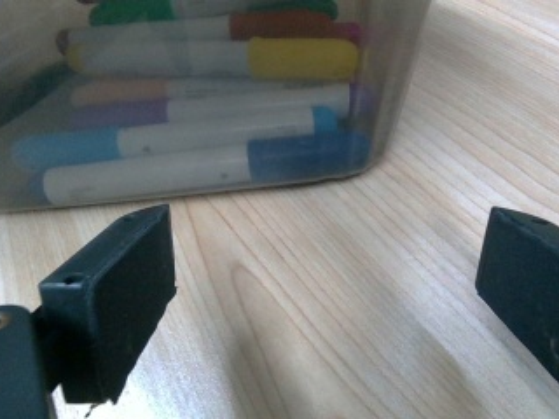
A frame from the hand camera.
**Question:** Tell me which of the spot at pixel <460, 157> and the spot at pixel <446, 257> is more distant from the lens.
**Answer:** the spot at pixel <460, 157>

**Question:** I'd like to know which is nearer the camera: the spot at pixel <427, 276> or the spot at pixel <161, 163>.
**Answer:** the spot at pixel <427, 276>

**Question:** What distance separates the spot at pixel <427, 276> from the spot at pixel <49, 269>? In centimeters, please. Spell it out.
**Answer:** fourteen centimetres

**Question:** At what distance from the camera does the spot at pixel <243, 281> appear? In centimeters, please. Spell it out.
**Answer:** thirteen centimetres

**Question:** Tell me the distance from the camera to the spot at pixel <44, 334>. In centimeters, please. Spell it out.
**Answer:** six centimetres

